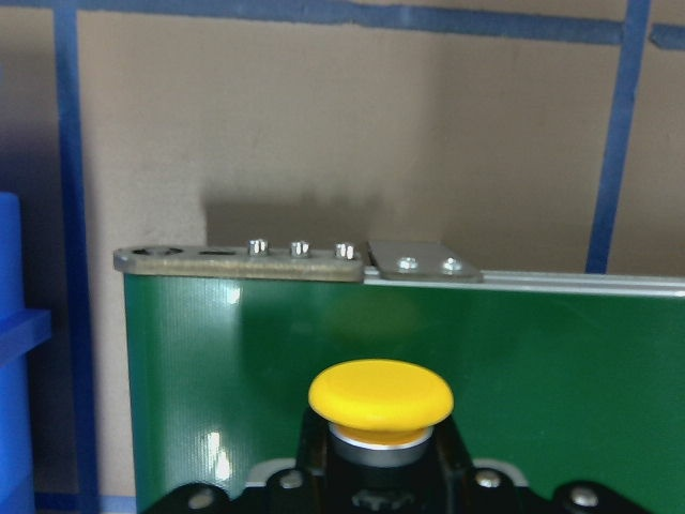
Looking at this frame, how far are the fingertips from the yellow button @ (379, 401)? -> My estimate: 0.036 metres.
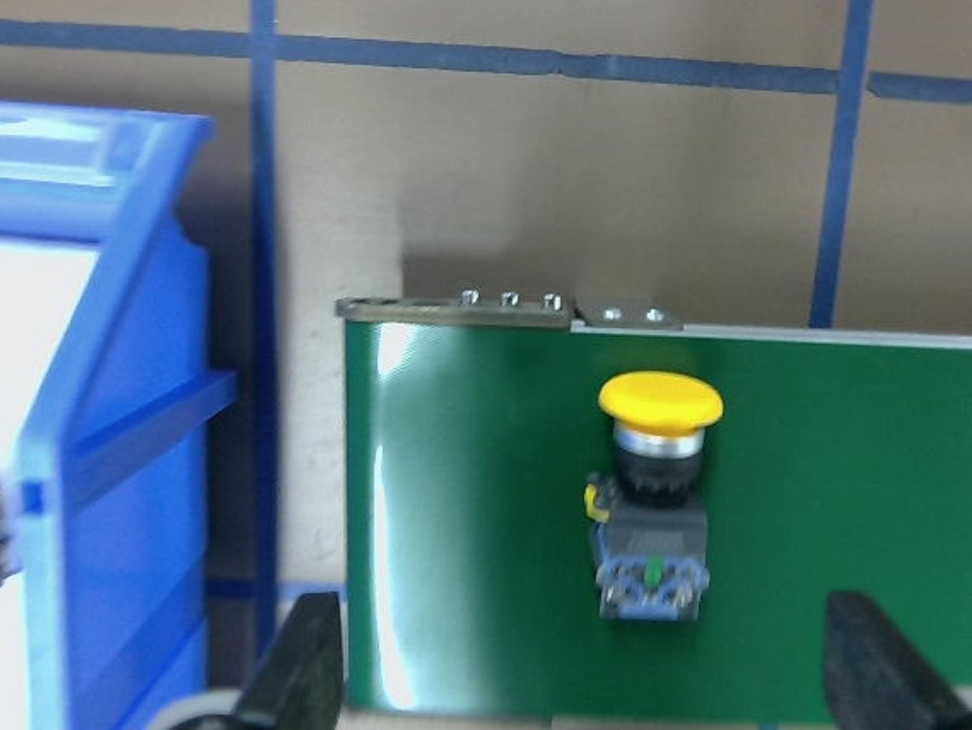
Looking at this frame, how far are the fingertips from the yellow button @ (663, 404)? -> My estimate: 0.114 metres.
